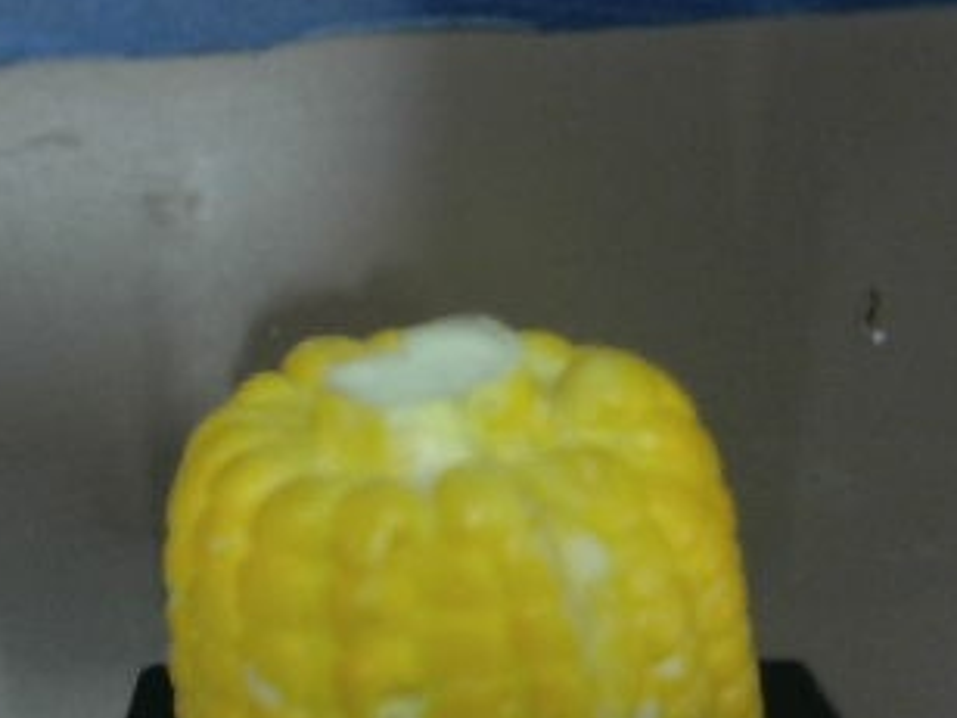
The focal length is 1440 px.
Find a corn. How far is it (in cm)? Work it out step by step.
Pixel: (467, 700)
Endpoints: (172, 661), (750, 637)
Size in the image = √((750 - 172)² + (661 - 637)²) = 578 px
Physical size ≈ 4.8 cm
Distance from the camera = focal length × physical size / size in the image = 1440 × 4.8 / 578 = 12.0 cm
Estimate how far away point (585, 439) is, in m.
0.118
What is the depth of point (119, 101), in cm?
14.2
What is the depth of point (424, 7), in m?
0.140
